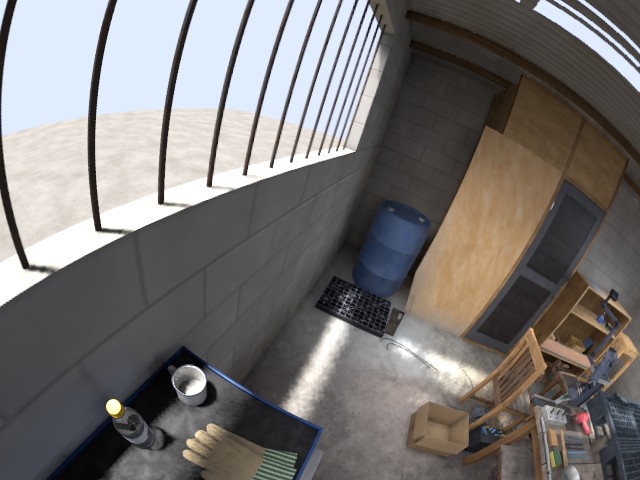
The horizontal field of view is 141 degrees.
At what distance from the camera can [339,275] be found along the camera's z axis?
2.87 m

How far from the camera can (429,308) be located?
2473mm

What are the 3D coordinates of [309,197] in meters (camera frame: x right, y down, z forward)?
(-0.050, -0.202, 1.220)

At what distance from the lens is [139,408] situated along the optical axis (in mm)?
440

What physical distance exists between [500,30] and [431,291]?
2329 mm

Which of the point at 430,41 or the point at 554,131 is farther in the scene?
the point at 430,41

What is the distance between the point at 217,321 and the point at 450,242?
205.1 cm

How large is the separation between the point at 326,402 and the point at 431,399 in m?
0.91

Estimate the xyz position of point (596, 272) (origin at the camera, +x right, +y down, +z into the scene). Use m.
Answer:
(4.008, 0.471, 2.187)

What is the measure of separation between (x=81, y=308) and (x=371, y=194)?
3086 millimetres

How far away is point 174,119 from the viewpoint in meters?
8.23

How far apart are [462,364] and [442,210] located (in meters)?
1.77

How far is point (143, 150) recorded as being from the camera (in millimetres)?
4579

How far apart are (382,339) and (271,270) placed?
1.50m

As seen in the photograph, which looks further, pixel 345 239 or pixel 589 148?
pixel 345 239

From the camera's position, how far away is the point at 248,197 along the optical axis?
2.275ft

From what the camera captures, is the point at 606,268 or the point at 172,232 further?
the point at 606,268

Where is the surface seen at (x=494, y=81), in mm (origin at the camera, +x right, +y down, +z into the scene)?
(1656, -1505, 1741)

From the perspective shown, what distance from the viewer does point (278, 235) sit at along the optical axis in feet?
3.44

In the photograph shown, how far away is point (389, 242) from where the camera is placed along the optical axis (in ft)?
7.87

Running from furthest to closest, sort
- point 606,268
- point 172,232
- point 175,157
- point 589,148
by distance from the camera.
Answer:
point 175,157 → point 606,268 → point 589,148 → point 172,232

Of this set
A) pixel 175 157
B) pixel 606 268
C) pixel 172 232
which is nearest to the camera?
pixel 172 232

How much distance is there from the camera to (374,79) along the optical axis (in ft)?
4.86
